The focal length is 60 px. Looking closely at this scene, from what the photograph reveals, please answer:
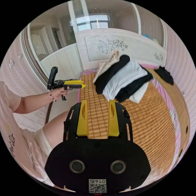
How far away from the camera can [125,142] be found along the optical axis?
1.74 inches

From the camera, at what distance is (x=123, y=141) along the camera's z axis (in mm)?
44

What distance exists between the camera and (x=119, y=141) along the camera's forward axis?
0.149ft

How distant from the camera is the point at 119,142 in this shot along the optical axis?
4.5cm
